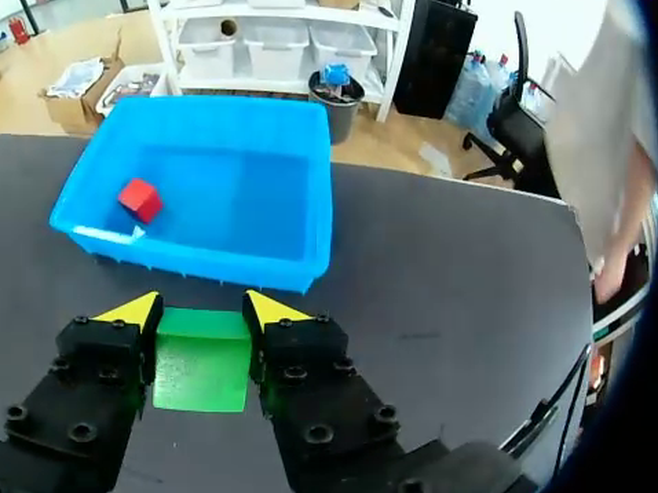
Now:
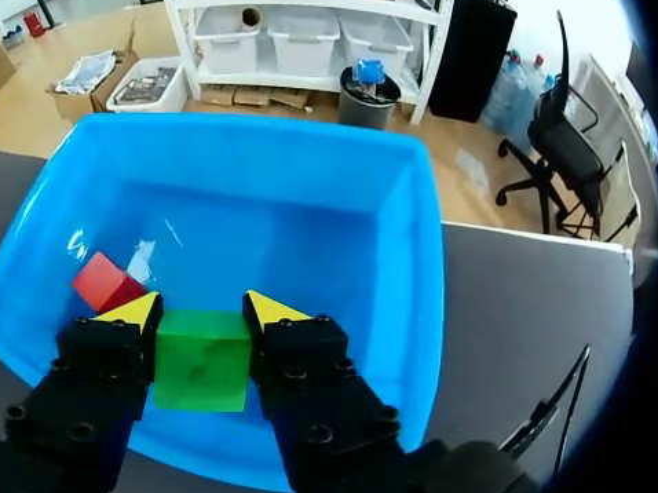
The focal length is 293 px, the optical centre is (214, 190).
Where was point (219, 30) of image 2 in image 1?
[200, 40]
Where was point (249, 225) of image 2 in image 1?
[229, 167]
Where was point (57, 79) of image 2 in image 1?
[46, 84]
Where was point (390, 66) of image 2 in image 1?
[355, 69]
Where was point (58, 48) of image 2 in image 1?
[43, 55]
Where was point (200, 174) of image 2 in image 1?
[197, 137]
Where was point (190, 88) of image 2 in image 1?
[172, 93]
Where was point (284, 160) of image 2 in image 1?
[248, 125]
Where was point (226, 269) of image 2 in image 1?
[216, 191]
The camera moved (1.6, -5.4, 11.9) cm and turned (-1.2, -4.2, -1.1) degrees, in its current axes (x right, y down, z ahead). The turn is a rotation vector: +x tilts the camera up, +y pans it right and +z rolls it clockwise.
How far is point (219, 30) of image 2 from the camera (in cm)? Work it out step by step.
Same point in image 1: (200, 40)
Lens distortion: too large to triangulate
Depth by eye ≈ 116.1 cm
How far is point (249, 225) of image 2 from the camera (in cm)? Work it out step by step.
Same point in image 1: (229, 167)
Lens distortion: small
With the camera's turn undone = (229, 167) rotated by (1.2, 4.2, 1.1) degrees = (251, 161)
Shift in y = 161 - 225 = -64 px
Pixels from centre = 161 - 190 = -29 px
Depth = (focal length × move down - pixels from centre × move ahead) / shift = (293 × (-5.4) - (-29) × 11.9) / (-64) = (-1582.2 - (-345.1)) / (-64) = -1237.1 / (-64) = 19.3 cm
